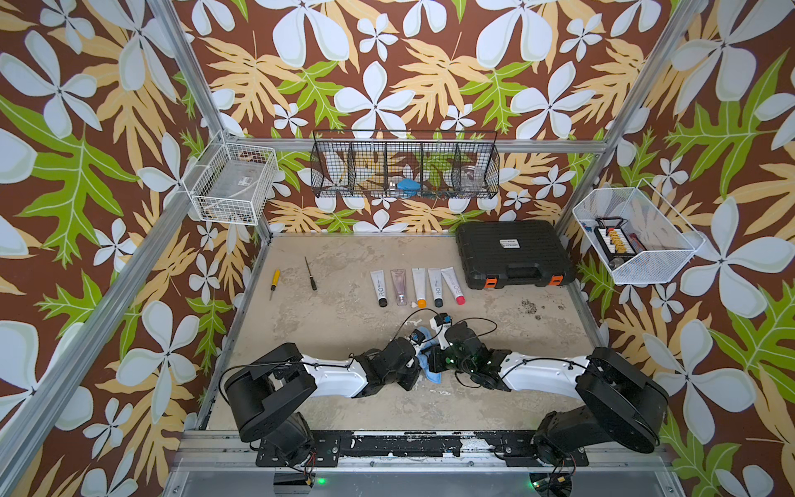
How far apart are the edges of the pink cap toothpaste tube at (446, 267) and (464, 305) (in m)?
0.162
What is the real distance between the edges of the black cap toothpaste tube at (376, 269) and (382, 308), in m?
0.162
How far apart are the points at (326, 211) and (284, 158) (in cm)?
25.4
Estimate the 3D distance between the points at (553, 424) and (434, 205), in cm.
79.4
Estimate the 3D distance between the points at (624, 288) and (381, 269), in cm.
76.7
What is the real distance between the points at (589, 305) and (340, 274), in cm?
90.4
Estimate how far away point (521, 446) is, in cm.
76.2
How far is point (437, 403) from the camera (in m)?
0.834
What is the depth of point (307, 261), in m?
1.143
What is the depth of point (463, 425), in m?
0.800
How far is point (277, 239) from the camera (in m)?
1.240
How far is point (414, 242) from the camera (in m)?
1.221
